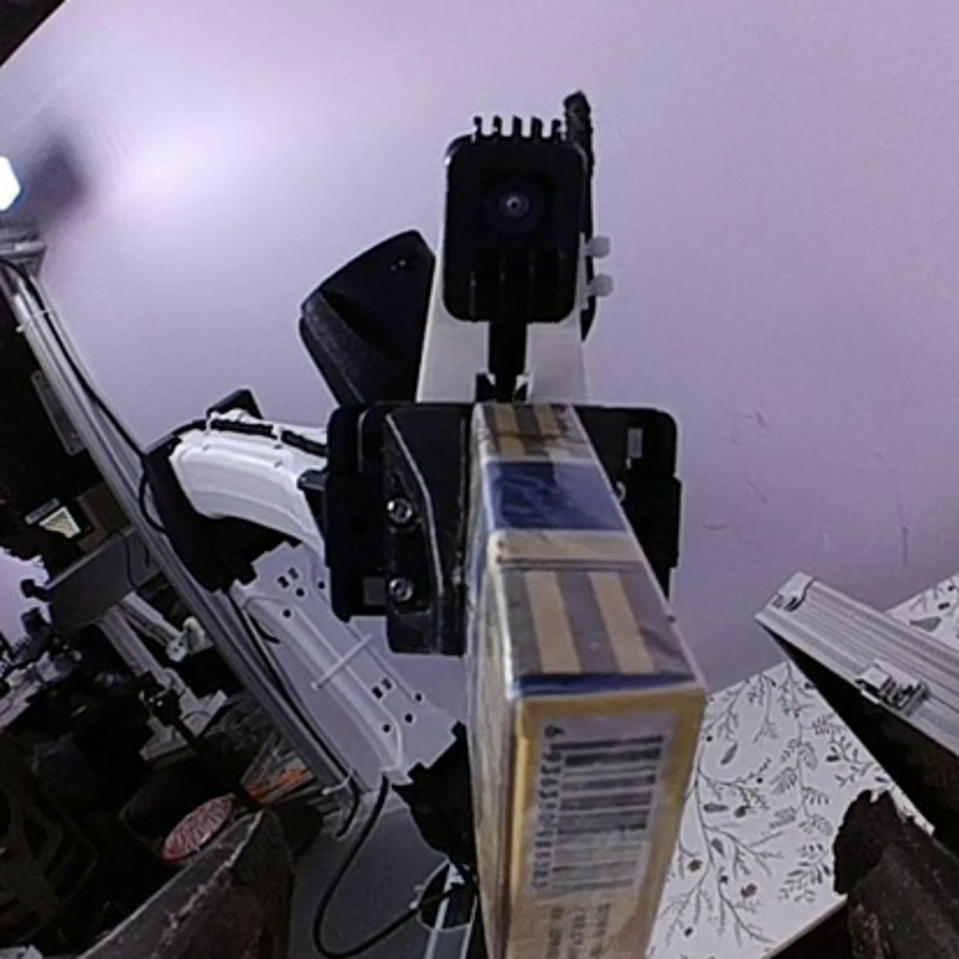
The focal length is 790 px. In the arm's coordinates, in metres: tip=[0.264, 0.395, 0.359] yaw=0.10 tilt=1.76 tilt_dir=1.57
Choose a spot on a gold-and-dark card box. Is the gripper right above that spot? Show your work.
Gold-and-dark card box: pixel (589, 693)
Going straight down, the gripper lands at: (618, 924)
Error right in the picture ≈ 0.017 m, ignoring height (the point only appears left of the landing spot because of the viewpoint)
Error up in the picture ≈ -0.011 m, ignoring height (the point only appears above the landing spot because of the viewpoint)
Picture right, in the arm's axes = (cos(yaw), sin(yaw)) = (cos(0.10), sin(0.10)) = (0.995, 0.100)
Picture up, in the arm's axes = (-sin(yaw), cos(yaw)) = (-0.100, 0.995)
Move = error right × picture right + error up × picture up = 0.017 × (0.995, 0.100) + (-0.011) × (-0.100, 0.995) = (0.018, -0.009) m
New position = tip + move = (0.264, 0.395) + (0.018, -0.009) = (0.282, 0.386) m
Length of the move = √(0.018² + (-0.009)²) = 0.02012 m
Lined up (within 0.02 m)? 0.02012 ≥ 0.02, so no
